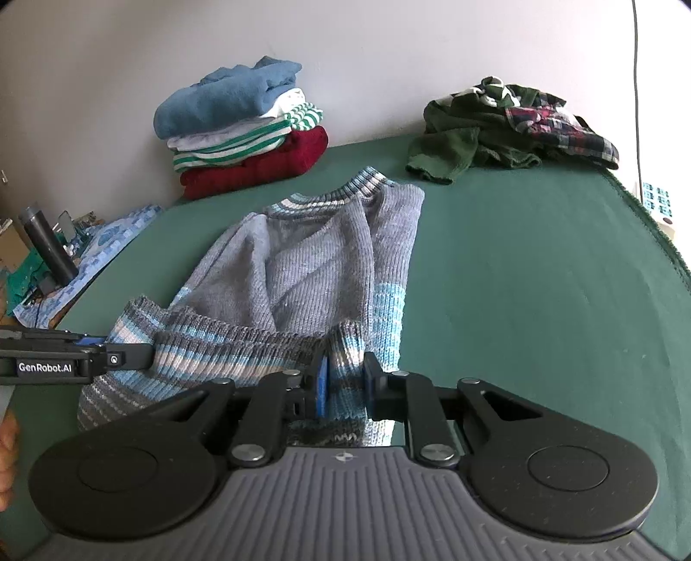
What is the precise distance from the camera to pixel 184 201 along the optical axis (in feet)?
1.93

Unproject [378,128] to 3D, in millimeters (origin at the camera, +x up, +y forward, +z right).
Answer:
(282, 551, 62)

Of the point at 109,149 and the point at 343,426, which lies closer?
the point at 343,426

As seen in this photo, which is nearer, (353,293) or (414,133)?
(353,293)

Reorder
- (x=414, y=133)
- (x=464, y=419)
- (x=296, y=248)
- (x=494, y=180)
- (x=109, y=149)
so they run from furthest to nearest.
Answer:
(x=109, y=149), (x=414, y=133), (x=494, y=180), (x=296, y=248), (x=464, y=419)

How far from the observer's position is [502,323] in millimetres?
185

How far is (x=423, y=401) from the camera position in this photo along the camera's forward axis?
76 millimetres

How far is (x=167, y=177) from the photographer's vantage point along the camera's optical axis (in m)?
0.72

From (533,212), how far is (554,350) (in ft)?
0.54

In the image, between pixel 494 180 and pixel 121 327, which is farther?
pixel 494 180

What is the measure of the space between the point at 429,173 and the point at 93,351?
1.244 ft

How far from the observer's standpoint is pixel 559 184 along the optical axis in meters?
0.29

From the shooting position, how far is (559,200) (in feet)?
0.88

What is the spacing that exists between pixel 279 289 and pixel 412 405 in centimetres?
16.8

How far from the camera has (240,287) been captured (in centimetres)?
23.4

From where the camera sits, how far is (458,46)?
40.9 cm

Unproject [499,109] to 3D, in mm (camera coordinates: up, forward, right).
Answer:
(231, 353, 210)

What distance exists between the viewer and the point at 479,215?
0.28 m

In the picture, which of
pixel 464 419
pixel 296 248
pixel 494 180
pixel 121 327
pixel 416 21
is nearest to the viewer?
pixel 464 419

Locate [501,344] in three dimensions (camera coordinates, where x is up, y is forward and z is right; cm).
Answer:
(-4.0, 17.4, 9.4)

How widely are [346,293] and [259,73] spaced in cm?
39.1

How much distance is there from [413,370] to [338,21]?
1.839ft

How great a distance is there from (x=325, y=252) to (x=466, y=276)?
0.11m
